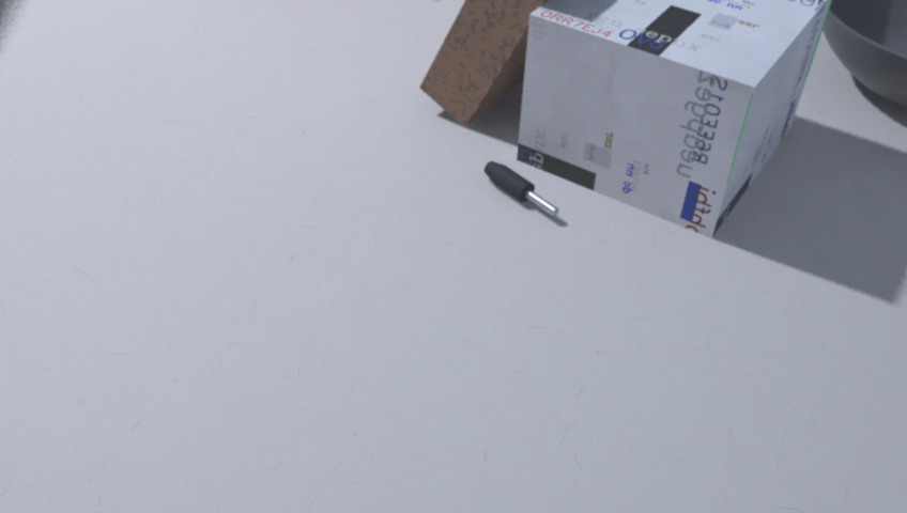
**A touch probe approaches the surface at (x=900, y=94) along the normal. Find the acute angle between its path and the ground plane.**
43 deg

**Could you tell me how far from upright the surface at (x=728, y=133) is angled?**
0 deg

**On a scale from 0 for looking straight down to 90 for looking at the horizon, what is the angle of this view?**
48 deg

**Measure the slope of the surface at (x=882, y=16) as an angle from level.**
44 deg

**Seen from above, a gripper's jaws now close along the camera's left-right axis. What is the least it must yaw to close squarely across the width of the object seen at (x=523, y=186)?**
43 deg

